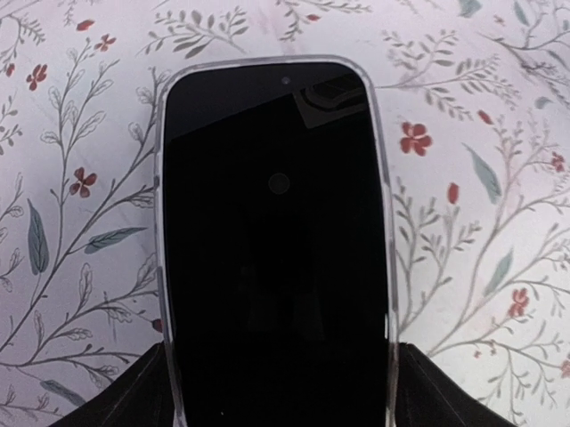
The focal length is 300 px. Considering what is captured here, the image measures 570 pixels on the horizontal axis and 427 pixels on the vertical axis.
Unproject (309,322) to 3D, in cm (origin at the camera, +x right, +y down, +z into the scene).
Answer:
(0.9, 3.7, 9.4)

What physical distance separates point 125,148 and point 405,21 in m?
0.153

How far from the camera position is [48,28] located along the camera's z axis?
0.124 meters

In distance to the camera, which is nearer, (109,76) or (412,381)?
(412,381)

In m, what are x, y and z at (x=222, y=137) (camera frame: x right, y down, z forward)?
(-0.021, -0.025, 0.100)

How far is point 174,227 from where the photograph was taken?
3.70 inches

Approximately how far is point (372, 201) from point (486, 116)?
90mm

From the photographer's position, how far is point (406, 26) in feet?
0.434

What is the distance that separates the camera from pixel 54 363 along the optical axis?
9.8 cm

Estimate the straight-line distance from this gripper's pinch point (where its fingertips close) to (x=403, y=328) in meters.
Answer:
0.050

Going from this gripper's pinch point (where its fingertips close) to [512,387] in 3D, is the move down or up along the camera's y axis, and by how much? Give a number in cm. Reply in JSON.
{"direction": "down", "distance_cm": 3.9}

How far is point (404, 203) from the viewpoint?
117 mm

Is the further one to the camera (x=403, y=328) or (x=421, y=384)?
(x=403, y=328)

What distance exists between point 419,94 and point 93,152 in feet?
0.490

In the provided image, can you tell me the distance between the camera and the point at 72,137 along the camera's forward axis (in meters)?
0.114

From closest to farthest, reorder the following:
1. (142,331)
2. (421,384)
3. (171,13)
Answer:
(421,384) < (142,331) < (171,13)

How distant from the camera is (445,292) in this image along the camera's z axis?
0.366ft

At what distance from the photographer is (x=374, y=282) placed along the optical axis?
98 millimetres

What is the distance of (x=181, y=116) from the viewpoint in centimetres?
10.0

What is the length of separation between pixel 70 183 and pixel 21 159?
1.54 inches

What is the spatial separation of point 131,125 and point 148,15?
0.067m

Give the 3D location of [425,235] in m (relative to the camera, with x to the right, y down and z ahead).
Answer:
(0.058, 0.010, 0.115)

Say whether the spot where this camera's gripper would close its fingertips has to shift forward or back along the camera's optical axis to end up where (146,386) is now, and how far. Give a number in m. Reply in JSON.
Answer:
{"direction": "back", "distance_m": 0.025}

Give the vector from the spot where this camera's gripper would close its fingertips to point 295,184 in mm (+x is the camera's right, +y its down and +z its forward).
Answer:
(4, -60, 6)

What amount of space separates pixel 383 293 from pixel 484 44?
158mm

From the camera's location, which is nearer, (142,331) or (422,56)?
(142,331)

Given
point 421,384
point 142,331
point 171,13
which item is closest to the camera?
point 421,384
